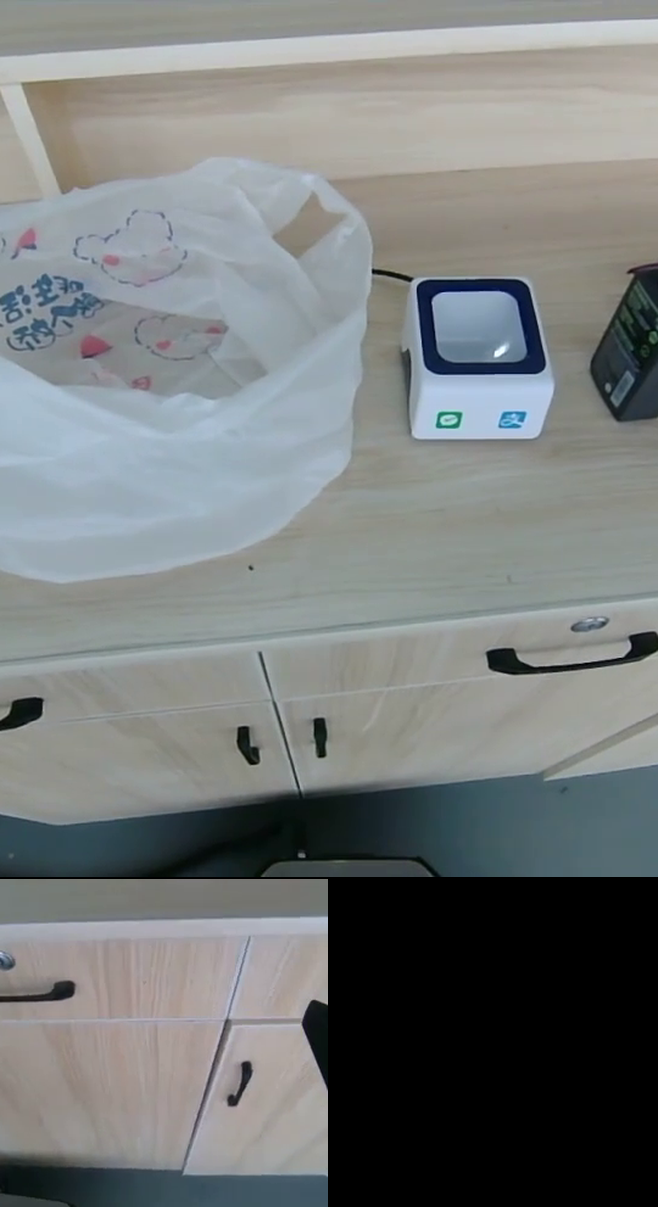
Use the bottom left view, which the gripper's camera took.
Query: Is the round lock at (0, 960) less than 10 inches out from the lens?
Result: Nope.
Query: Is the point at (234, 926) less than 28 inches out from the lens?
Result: Yep.
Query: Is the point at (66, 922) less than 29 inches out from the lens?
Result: Yep.
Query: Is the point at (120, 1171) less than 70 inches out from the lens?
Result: Yep.
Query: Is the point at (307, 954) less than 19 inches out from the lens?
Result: Yep.
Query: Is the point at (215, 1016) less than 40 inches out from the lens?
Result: Yep.
